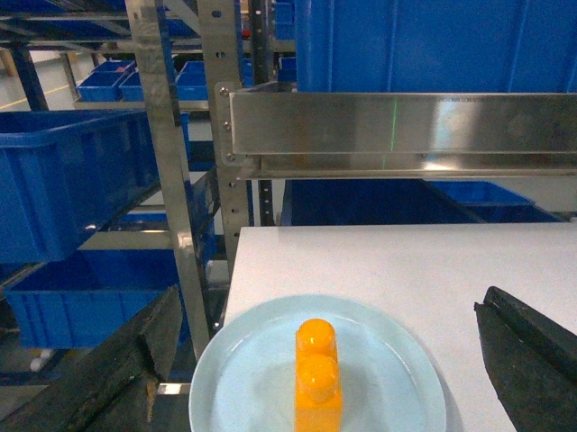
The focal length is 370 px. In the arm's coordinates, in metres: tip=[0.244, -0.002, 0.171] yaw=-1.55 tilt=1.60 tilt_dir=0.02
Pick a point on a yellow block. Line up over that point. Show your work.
Yellow block: at (317, 379)
Where the gripper would land: below the image
Error right in the image ≈ 0.007 m
Error up in the image ≈ 0.075 m
Image right, in the arm's axes = (cos(yaw), sin(yaw)) = (cos(-1.55), sin(-1.55)) = (0.021, -1.000)
Image up, in the arm's axes = (-sin(yaw), cos(yaw)) = (1.000, 0.021)
Move = error right · image right + error up · image up = 0.007 · (0.021, -1.000) + 0.075 · (1.000, 0.021) = (0.075, -0.005) m
Target = tip + move = (0.244, -0.002) + (0.075, -0.005) = (0.319, -0.007) m
Distance to move = √(0.075² + (-0.005)²) = 0.075 m
Lined up already (within 0.02 m)? 0.075 ≥ 0.02, so no
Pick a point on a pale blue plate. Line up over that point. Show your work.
Pale blue plate: at (244, 379)
Where the gripper would land: below the image
Error right in the image ≈ -0.048 m
Error up in the image ≈ 0.116 m
Image right, in the arm's axes = (cos(yaw), sin(yaw)) = (cos(-1.55), sin(-1.55)) = (0.021, -1.000)
Image up, in the arm's axes = (-sin(yaw), cos(yaw)) = (1.000, 0.021)
Move = error right · image right + error up · image up = -0.048 · (0.021, -1.000) + 0.116 · (1.000, 0.021) = (0.115, 0.050) m
Target = tip + move = (0.244, -0.002) + (0.115, 0.050) = (0.359, 0.048) m
Distance to move = √(0.115² + 0.050²) = 0.125 m
Lined up already (within 0.02 m)? 0.125 ≥ 0.02, so no
